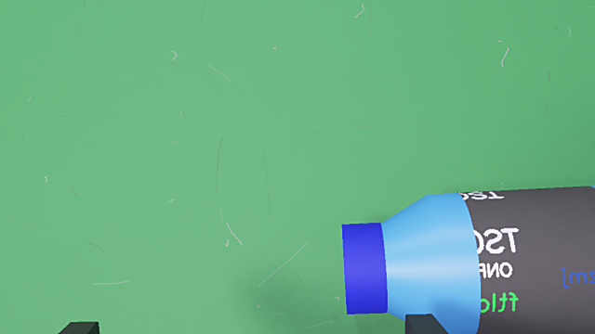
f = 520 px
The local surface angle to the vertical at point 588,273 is 80 deg.
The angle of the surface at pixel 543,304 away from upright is 59 deg.
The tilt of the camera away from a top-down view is 13 deg.
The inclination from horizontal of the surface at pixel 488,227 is 25 deg.
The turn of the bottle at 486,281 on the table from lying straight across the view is 2 deg.
